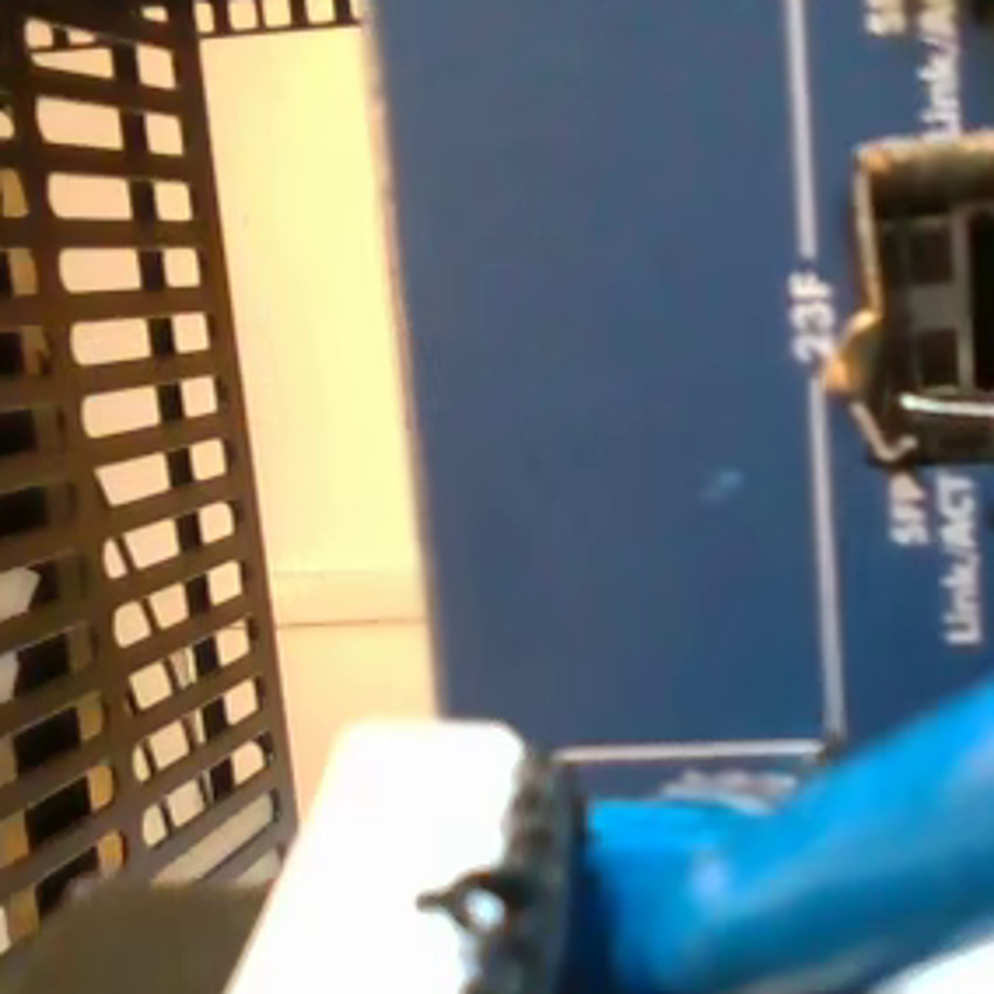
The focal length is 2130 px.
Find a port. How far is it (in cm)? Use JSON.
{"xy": [960, 369], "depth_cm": 10.9}
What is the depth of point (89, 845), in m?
0.43
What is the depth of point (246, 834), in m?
0.52
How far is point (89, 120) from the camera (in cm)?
43.8
